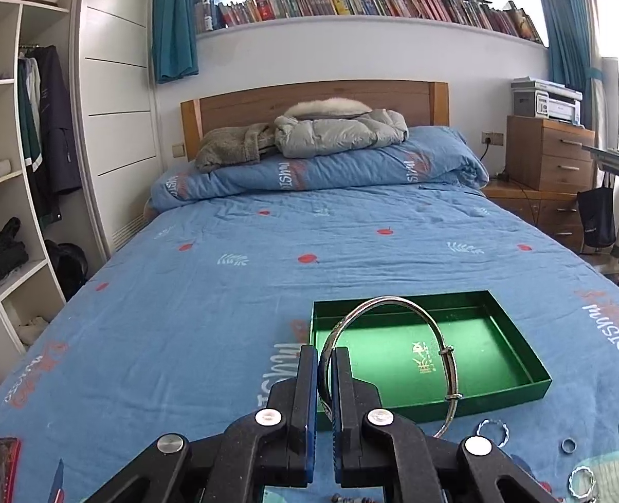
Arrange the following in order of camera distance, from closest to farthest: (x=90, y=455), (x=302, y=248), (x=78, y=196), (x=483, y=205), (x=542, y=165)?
(x=90, y=455) < (x=302, y=248) < (x=483, y=205) < (x=78, y=196) < (x=542, y=165)

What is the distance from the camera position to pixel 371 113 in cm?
142.4

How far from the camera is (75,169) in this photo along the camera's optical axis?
1.092 metres

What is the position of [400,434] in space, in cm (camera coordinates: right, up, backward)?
(2.1, -4.2, -6.2)

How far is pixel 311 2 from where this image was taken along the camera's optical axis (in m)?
1.448

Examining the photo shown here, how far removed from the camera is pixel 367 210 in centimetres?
100.3

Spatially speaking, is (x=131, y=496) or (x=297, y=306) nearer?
(x=131, y=496)

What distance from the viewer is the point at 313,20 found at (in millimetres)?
1482

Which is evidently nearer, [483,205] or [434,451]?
[434,451]

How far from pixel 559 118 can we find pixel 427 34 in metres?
0.939

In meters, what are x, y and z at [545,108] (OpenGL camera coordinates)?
(1.349, 0.863, -1.319)

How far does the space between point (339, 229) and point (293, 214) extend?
218mm

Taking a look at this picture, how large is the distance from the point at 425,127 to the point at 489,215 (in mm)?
772

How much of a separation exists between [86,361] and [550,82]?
7.566 ft

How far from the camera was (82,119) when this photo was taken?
104.8 cm

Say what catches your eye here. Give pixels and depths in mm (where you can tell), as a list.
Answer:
- silver bangle (388,304)
- green tray (496,396): 282 mm

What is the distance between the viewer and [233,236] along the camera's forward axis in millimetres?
911

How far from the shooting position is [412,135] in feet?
4.714
